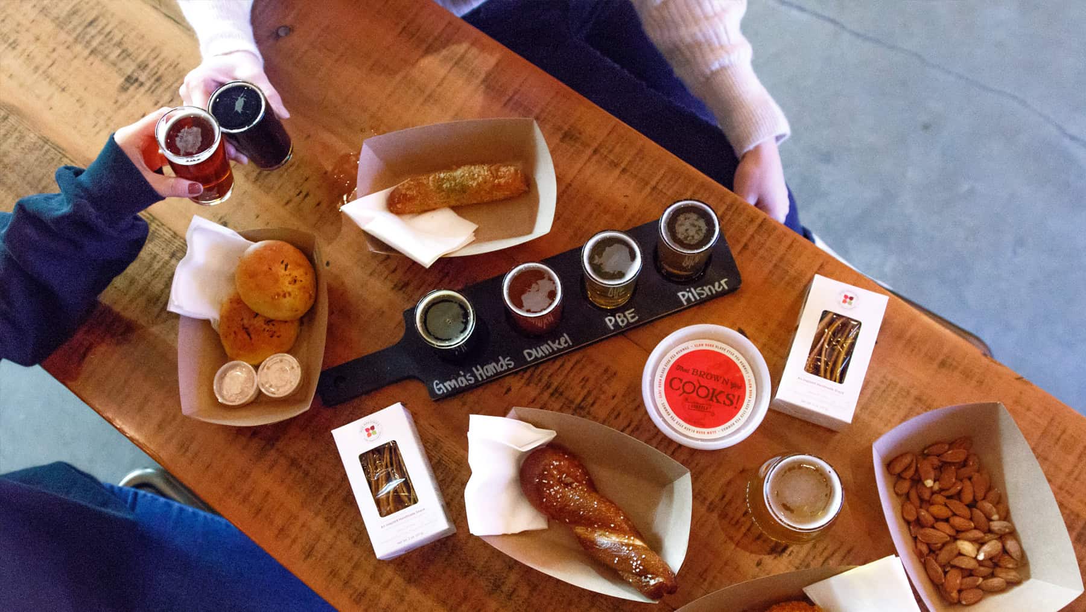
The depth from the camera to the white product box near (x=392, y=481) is 643 millimetres.
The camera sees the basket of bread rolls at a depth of 684 millimetres.
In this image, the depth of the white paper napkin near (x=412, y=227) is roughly 706 millimetres.
